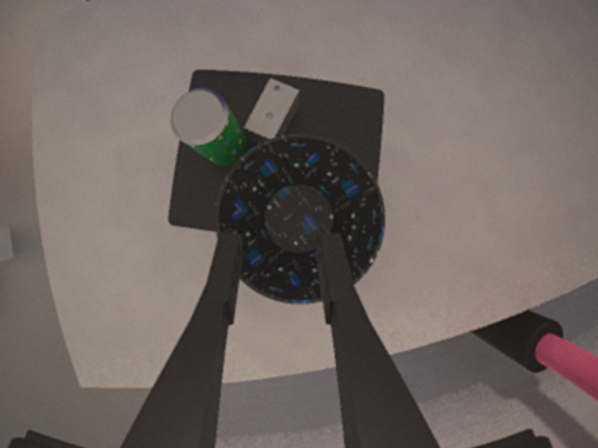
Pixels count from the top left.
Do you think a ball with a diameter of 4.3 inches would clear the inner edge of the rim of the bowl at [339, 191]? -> yes
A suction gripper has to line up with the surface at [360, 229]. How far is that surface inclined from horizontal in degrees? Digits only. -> 61
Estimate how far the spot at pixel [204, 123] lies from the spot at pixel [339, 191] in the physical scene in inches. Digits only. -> 7.0
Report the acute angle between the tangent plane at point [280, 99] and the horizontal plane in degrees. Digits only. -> 0
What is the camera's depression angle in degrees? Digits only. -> 88
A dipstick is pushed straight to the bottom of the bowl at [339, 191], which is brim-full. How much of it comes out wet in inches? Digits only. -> 2.9
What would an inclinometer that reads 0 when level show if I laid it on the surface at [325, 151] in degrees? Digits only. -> 65
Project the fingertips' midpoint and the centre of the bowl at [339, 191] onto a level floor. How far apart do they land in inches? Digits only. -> 0.7
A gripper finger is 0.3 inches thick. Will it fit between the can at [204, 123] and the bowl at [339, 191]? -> yes
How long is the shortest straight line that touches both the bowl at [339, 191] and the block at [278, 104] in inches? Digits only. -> 0.3
